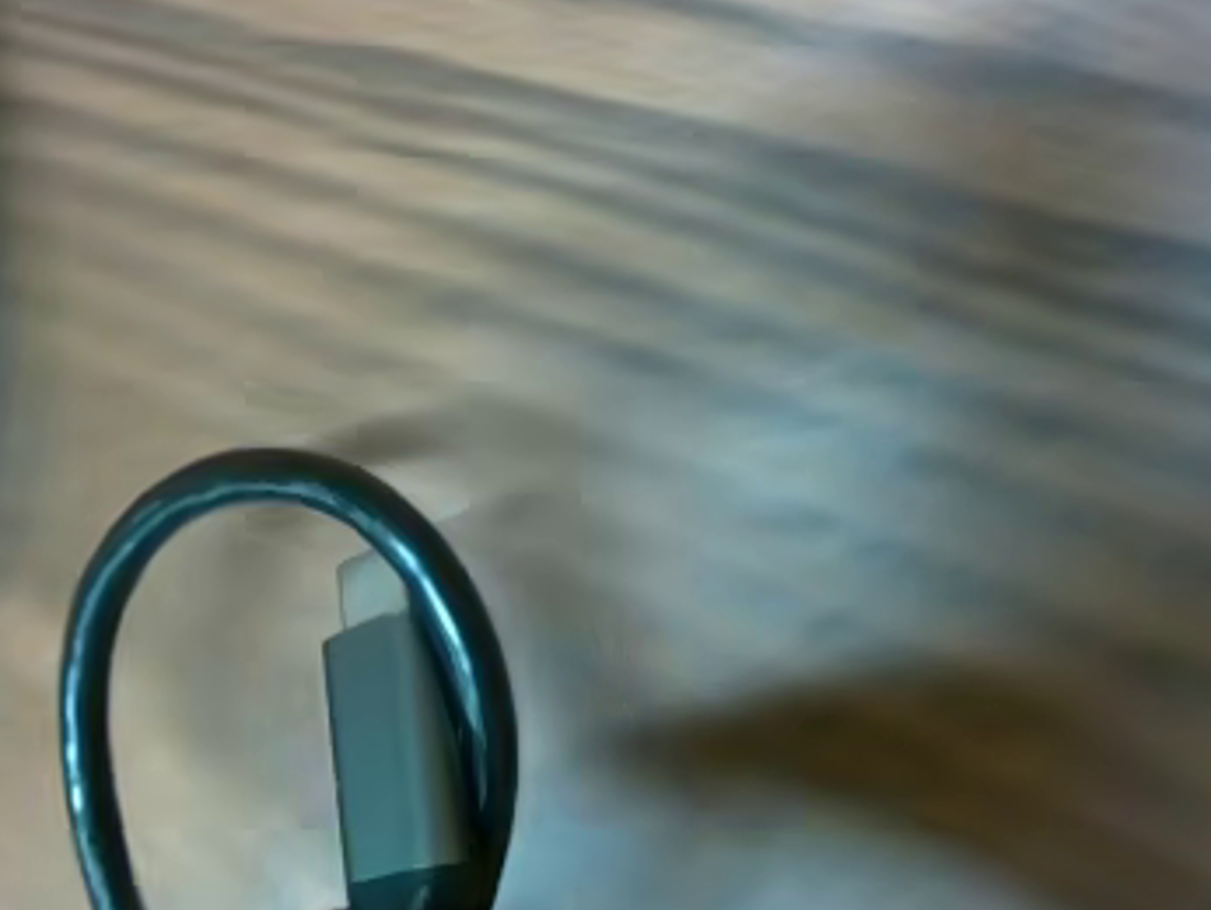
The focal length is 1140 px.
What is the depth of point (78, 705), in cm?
11.1
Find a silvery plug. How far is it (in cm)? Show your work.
Position in the image: (393, 747)
Edge pixels: (335, 755), (464, 742)
Apparent size = sqrt((464 - 335)^2 + (755 - 742)^2) = 130 px
True size: about 1.0 cm
Distance = focal length * true size / apparent size = 1140 * 1.0 / 130 = 8.8 cm
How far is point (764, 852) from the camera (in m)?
0.115
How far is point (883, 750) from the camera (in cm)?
10.8
